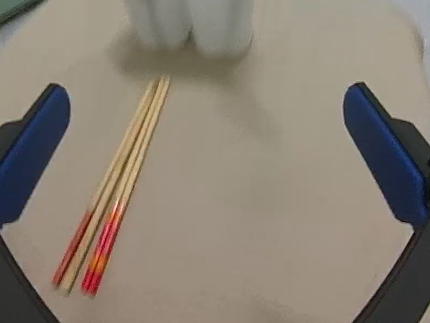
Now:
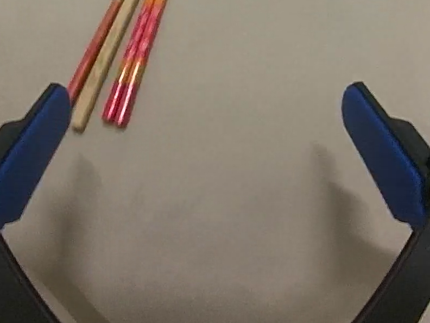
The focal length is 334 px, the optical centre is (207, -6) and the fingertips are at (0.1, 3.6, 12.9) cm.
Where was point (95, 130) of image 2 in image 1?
[74, 296]
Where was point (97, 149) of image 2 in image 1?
[77, 308]
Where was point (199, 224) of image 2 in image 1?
out of view
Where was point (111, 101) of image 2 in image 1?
[85, 282]
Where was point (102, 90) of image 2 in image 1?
[79, 274]
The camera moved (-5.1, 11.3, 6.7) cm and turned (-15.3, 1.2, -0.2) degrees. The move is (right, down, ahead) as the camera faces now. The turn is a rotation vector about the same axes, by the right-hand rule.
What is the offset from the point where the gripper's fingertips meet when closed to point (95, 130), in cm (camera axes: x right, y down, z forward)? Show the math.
Same point in image 1: (74, 296)
Lens distortion: too large to triangulate
Estimated depth ~ 14.3 cm
Right of the camera ~ -5.3 cm
Down from the camera ~ 6.4 cm
Offset = (right, down, depth) - fingertips = (-5.3, 6.4, 14.3) - (0.1, 3.6, 12.9) = (-5.4, 2.8, 1.4) cm
Between the fingers? no
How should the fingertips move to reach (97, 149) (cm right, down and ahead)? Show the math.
Same point in image 1: (77, 308)
Lens distortion: too large to triangulate
Estimated depth ~ 13.6 cm
Right of the camera ~ -5.1 cm
Down from the camera ~ 7.1 cm
Offset = (right, down, depth) - fingertips = (-5.1, 7.1, 13.6) - (0.1, 3.6, 12.9) = (-5.2, 3.5, 0.7) cm
Between the fingers? no
